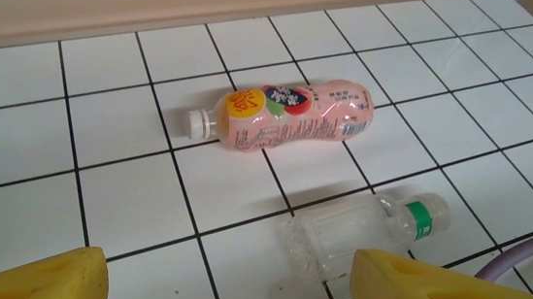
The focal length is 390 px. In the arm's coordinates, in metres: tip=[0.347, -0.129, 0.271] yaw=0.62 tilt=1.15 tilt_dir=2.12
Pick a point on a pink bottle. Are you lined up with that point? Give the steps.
Pink bottle: at (292, 116)
Where the gripper would land if lowered straight down: below the image
Error right in the image ≈ 0.097 m
Error up in the image ≈ 0.226 m
Image right, in the arm's axes = (cos(yaw), sin(yaw)) = (cos(0.62), sin(0.62)) = (0.814, 0.581)
Image up, in the arm's axes = (-sin(yaw), cos(yaw)) = (-0.581, 0.814)
Move = error right × image right + error up × image up = 0.097 × (0.814, 0.581) + 0.226 × (-0.581, 0.814) = (-0.052, 0.240) m
Goal = tip + move = (0.347, -0.129) + (-0.052, 0.240) = (0.295, 0.111) m
Length of the move = √((-0.052)² + 0.240²) = 0.246 m
Lined up (within 0.02 m)? 0.246 ≥ 0.02, so no
